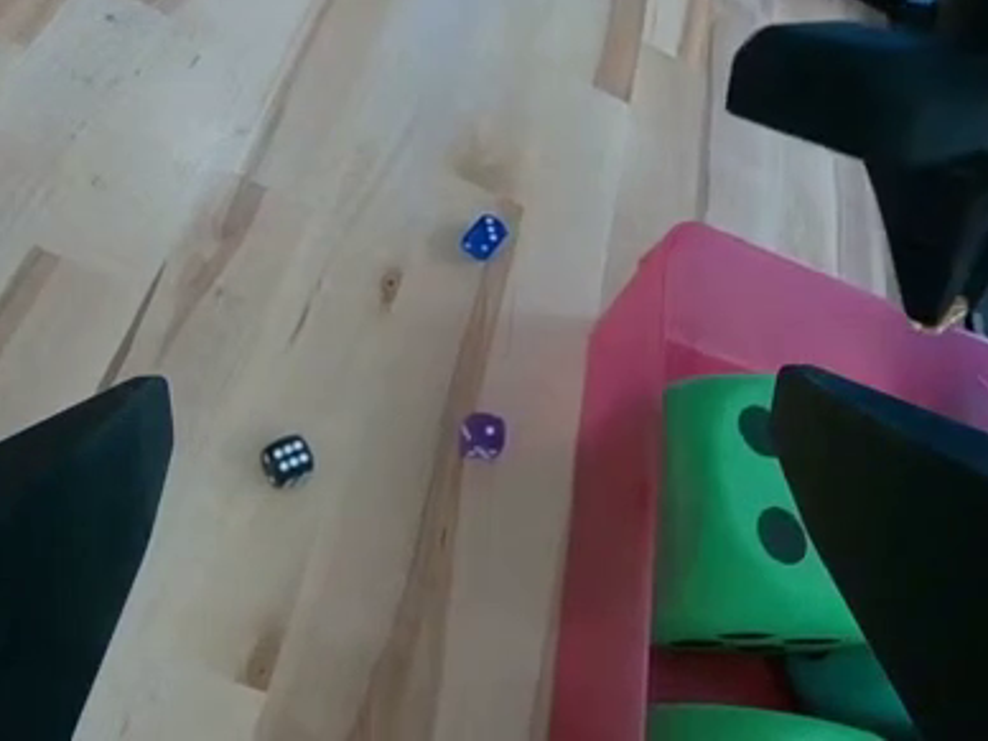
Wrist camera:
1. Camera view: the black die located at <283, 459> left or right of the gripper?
left
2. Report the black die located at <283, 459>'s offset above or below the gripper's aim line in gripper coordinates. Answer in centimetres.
down by 9.8 cm
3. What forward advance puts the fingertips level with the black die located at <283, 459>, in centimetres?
14.4 cm
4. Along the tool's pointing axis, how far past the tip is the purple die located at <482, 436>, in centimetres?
17.3 cm
